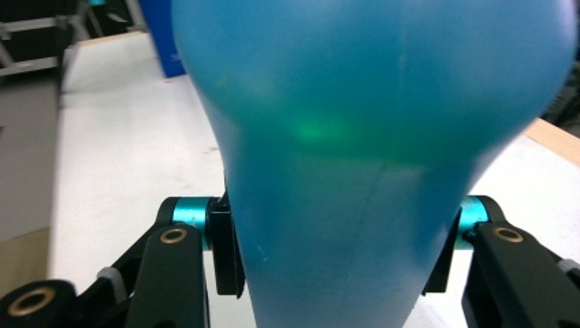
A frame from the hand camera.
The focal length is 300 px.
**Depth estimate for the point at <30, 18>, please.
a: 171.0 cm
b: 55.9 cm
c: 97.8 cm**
a

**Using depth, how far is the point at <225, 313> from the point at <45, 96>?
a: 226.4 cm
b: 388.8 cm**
a

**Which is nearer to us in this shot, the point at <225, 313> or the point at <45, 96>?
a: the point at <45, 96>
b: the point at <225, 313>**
b

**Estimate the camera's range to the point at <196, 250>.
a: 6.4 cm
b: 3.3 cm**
a

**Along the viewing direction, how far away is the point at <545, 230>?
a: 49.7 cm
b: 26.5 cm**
b

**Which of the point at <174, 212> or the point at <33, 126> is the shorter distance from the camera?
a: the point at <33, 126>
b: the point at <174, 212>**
b

